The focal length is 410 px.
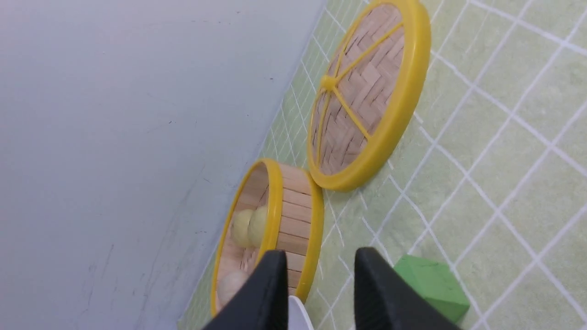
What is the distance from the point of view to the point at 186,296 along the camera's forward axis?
2.565 ft

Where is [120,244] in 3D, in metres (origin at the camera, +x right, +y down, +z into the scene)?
(-0.289, 0.123, 0.702)

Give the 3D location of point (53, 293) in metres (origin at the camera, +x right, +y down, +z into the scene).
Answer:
(-0.408, 0.210, 0.711)

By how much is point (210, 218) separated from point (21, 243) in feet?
0.961

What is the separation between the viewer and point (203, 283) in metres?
0.740

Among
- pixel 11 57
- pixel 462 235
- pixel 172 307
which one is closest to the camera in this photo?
pixel 462 235

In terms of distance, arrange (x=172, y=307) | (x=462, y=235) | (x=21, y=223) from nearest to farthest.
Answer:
(x=462, y=235)
(x=21, y=223)
(x=172, y=307)

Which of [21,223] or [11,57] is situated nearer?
[11,57]

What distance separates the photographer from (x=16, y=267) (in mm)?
672

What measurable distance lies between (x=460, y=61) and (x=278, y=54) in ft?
1.232

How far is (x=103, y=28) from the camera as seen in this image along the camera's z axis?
0.553 metres

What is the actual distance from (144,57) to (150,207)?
0.245 m

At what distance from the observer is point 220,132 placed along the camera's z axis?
2.162ft

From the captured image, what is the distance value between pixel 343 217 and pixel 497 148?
16.4cm

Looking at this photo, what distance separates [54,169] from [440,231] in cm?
57.0

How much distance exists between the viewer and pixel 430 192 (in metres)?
0.286

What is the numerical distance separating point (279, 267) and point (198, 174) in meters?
0.604

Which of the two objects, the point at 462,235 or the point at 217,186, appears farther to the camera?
the point at 217,186

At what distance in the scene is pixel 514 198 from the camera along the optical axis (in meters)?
0.226

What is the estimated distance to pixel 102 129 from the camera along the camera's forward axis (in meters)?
0.611

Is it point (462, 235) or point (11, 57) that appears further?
point (11, 57)

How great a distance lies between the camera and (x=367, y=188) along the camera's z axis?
14.07 inches

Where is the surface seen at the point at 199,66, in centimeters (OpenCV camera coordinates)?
(-13.6, -15.2, 60.5)
